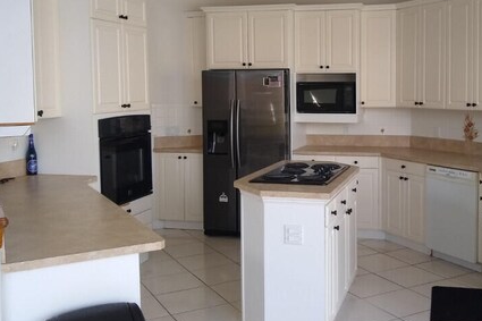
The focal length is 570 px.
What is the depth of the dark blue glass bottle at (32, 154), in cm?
433.2
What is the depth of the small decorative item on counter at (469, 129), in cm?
534.4
